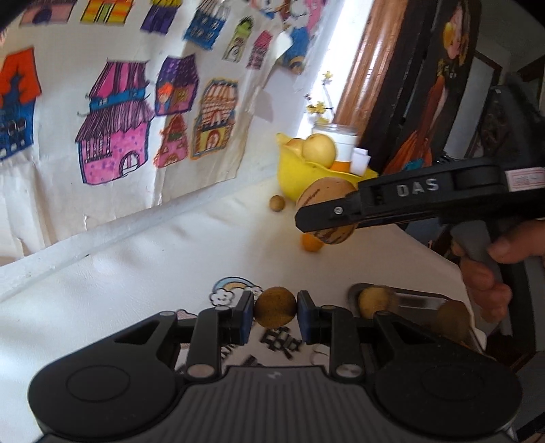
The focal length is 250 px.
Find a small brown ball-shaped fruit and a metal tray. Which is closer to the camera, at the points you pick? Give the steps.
Small brown ball-shaped fruit: pixel (275, 308), depth ≈ 13.7 cm
Metal tray: pixel (418, 300), depth ≈ 29.8 cm
Comparison: 13.7 < 29.8
Closer to the camera: small brown ball-shaped fruit
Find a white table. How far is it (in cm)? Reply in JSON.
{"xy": [136, 273], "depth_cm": 21.4}
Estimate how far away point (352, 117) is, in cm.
48.7
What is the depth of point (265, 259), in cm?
30.1
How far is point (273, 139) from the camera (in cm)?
45.7
